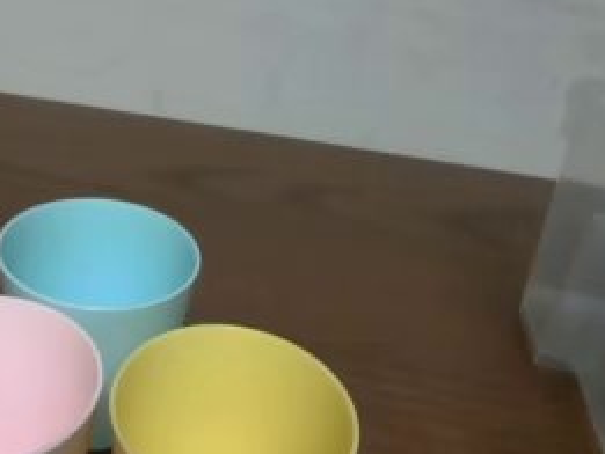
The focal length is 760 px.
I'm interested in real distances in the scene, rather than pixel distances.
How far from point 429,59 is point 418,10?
39 millimetres

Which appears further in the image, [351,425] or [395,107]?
[395,107]

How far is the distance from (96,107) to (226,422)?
39.0 centimetres

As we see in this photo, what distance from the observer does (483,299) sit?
1.525 feet

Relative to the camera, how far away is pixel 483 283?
480mm

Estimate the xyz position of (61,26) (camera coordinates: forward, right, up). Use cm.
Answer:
(56.1, -18.3, 15.2)

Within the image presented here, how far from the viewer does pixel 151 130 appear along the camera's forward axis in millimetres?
578

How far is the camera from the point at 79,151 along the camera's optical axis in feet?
1.733

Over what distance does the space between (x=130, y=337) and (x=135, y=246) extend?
6.5 cm

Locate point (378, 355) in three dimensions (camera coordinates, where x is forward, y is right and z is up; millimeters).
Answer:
(399, 39, -68)

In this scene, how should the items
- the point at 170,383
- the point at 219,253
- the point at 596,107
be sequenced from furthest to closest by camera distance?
1. the point at 219,253
2. the point at 596,107
3. the point at 170,383

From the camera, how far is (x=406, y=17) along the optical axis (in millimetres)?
567

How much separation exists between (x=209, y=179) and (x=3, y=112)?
17.3 cm

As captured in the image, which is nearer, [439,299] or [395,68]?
[439,299]

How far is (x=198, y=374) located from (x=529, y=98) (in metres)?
0.433

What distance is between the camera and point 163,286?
31.4cm

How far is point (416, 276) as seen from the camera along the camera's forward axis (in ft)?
1.553

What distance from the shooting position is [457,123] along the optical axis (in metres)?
0.612

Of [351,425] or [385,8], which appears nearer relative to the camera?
[351,425]

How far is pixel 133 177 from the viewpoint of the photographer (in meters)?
0.513

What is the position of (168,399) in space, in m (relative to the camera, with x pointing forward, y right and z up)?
(0.254, -0.046, -0.059)

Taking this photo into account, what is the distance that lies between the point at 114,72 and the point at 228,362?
0.384 meters

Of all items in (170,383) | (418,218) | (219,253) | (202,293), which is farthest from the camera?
(418,218)
